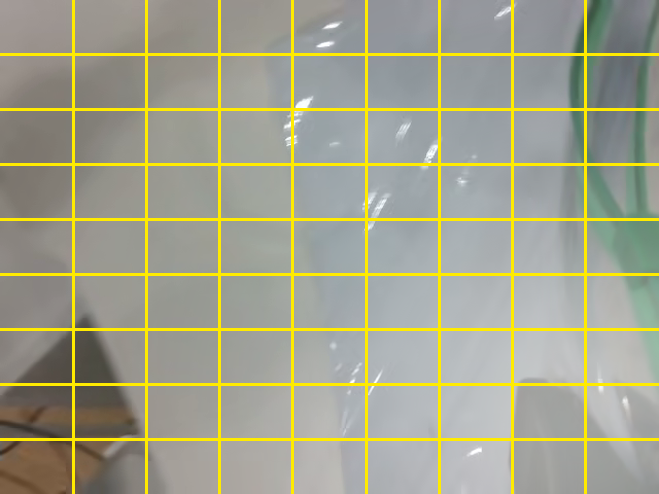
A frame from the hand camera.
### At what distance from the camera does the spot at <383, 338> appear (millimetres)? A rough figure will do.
314

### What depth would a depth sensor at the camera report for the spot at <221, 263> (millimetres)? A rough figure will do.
367

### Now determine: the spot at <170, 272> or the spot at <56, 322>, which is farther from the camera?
spot at <56, 322>

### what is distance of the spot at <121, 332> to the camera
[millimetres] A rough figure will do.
396

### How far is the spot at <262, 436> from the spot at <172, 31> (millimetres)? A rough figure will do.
273

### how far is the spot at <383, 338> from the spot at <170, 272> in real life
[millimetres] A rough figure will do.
146

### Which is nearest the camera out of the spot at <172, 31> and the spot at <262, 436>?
spot at <262, 436>

